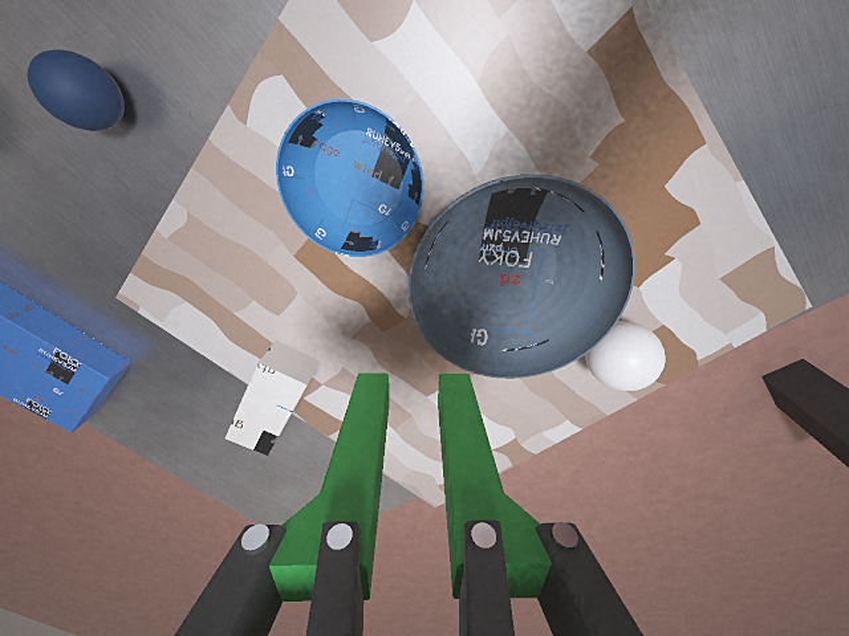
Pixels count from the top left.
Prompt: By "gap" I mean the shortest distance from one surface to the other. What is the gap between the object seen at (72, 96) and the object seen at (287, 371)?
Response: 7.5 inches

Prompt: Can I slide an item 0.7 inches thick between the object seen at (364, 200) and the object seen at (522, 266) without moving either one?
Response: no

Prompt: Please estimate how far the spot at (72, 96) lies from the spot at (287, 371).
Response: 8.8 inches

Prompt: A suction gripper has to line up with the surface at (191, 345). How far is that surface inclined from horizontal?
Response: 4°

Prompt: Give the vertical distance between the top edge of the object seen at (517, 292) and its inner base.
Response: 1.7 inches

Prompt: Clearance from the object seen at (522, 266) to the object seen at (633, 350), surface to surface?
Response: 0.6 inches

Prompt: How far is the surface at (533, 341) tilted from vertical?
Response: 45°

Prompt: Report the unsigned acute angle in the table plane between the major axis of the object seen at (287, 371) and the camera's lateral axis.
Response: 59°

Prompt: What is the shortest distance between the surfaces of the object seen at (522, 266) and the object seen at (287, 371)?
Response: 4.8 inches

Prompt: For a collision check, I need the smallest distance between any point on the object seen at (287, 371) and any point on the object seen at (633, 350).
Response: 9.6 inches

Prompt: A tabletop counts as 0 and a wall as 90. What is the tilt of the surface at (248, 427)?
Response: 0°

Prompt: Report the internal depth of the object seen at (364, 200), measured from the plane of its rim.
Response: 1.0 inches

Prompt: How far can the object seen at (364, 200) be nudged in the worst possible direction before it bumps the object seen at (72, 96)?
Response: 4.3 inches

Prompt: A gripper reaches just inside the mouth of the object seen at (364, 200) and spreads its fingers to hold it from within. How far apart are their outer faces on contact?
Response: 3.7 inches

